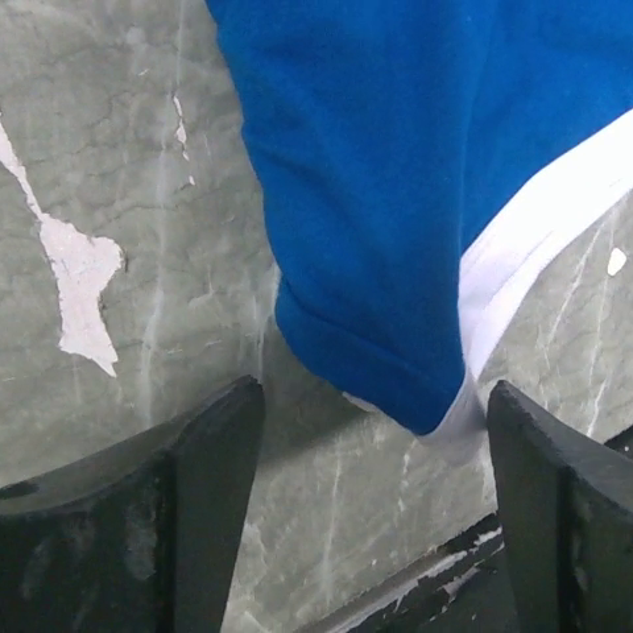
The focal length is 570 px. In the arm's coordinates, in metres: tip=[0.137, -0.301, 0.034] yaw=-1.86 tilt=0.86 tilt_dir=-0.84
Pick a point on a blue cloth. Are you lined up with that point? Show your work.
Blue cloth: at (416, 99)
Going straight down, the gripper lands at: (373, 386)
Error right in the picture ≈ 0.003 m
Error up in the picture ≈ 0.070 m
Picture right, in the arm's axes = (cos(yaw), sin(yaw)) = (cos(-1.86), sin(-1.86)) = (-0.285, -0.958)
Picture up, in the arm's axes = (-sin(yaw), cos(yaw)) = (0.958, -0.285)
Move = error right * picture right + error up * picture up = 0.003 * (-0.285, -0.958) + 0.070 * (0.958, -0.285) = (0.066, -0.023) m
New position = tip + move = (0.137, -0.301) + (0.066, -0.023) = (0.203, -0.324) m
Distance to move = sqrt(0.066^2 + (-0.023)^2) = 0.070 m
Lined up (within 0.02 m)? 0.070 >= 0.02, so no
